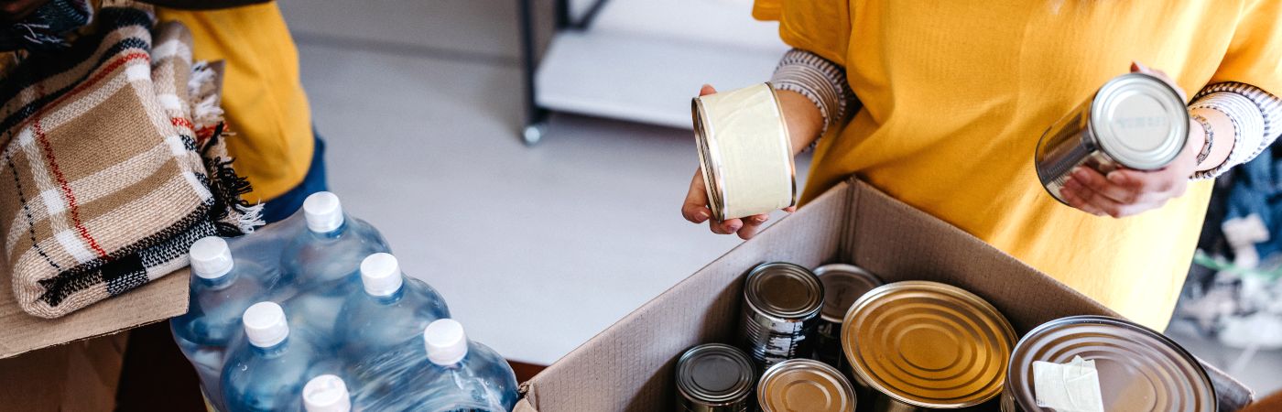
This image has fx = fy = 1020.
Between the canned food can near (1114, 131) and the can rim near (942, 290), the one more in the foreground is the canned food can.
The camera sees the plastic water bottle near (327, 262) at a depth of 839 mm.
Along the camera's viewing axis, the spot at pixel (833, 59) is 981 mm out.
The z-distance from the camera to the spot at pixel (892, 317) is 865 mm.
From the camera's viewpoint, the closer of the spot at pixel (121, 103) and the spot at pixel (444, 353) is the spot at pixel (444, 353).
